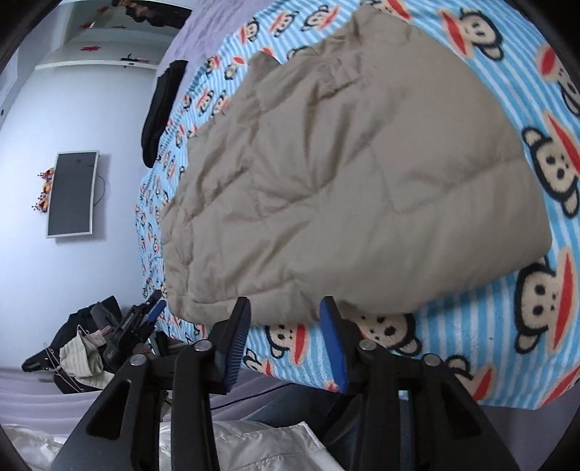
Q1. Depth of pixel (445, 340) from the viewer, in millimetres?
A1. roughly 121 millimetres

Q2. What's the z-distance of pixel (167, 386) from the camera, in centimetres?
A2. roughly 6.5 centimetres

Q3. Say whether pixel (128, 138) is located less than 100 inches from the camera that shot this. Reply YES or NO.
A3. YES

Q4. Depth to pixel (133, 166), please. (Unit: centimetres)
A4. roughly 152.3 centimetres

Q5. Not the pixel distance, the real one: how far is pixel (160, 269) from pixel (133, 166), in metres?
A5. roughly 1.431 metres

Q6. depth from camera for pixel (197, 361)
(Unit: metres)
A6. roughly 0.070 metres

